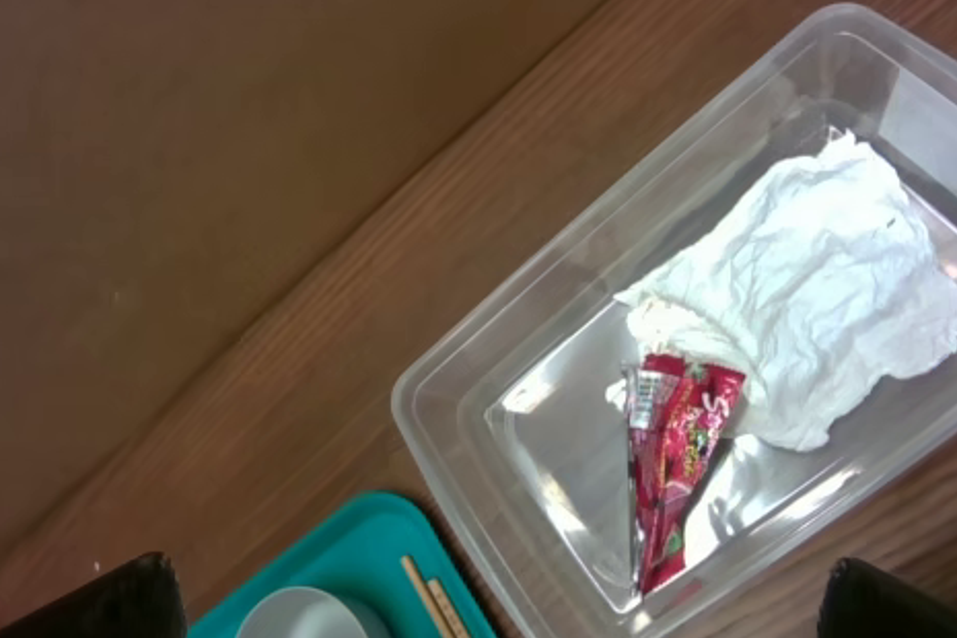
> distance gripper fingertips→the red wrapper?
1: 28.9cm
2: 17.6cm
3: 47.6cm
1
